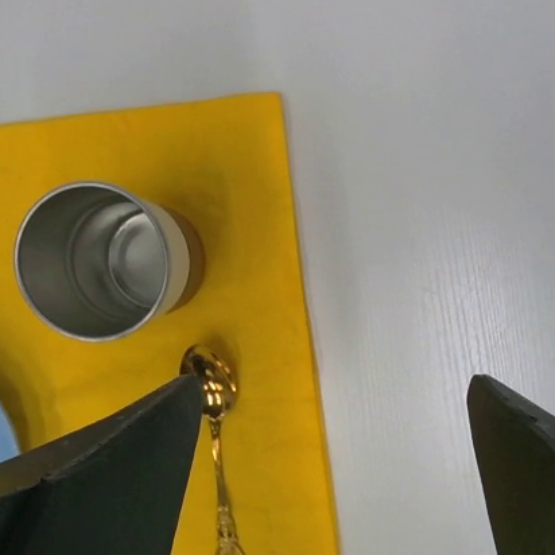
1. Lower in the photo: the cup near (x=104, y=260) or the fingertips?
the fingertips
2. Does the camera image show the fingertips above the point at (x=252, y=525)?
yes
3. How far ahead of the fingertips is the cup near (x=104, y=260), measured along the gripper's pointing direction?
6.0 inches
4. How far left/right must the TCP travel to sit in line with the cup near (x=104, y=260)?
left 5.7 inches
